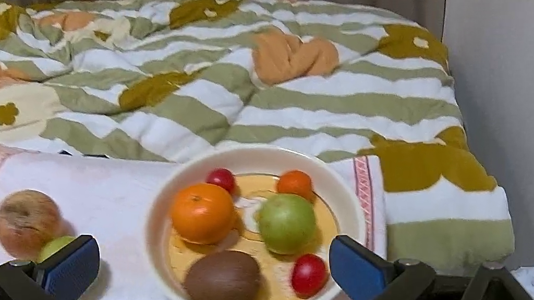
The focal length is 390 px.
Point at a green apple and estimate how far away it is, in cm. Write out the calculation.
Pixel: (285, 216)
Edge pixels: (287, 194), (287, 254)
Span in the image = 254 - 194 = 60 px
True span ≈ 5.2 cm
Distance = focal length · true span / span in the image = 390 · 5.2 / 60 = 33.8 cm
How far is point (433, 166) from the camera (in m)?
0.50
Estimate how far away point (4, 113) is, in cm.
87.0
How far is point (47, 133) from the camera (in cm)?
83.2
